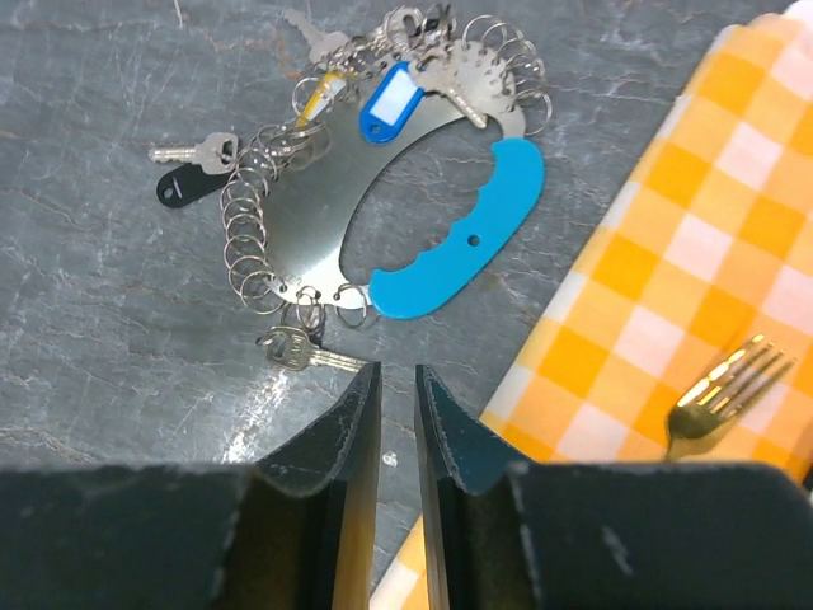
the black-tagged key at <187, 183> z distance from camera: 272 millimetres
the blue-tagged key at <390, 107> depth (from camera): 264 millimetres
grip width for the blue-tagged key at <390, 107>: 22 millimetres
